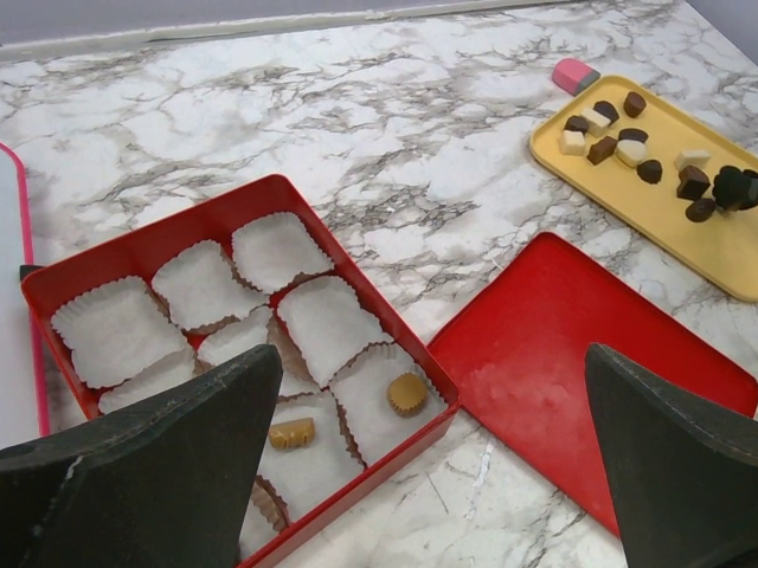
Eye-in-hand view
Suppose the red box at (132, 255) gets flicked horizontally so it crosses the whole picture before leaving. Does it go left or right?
right
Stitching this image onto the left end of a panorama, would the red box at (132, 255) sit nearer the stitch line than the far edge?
no
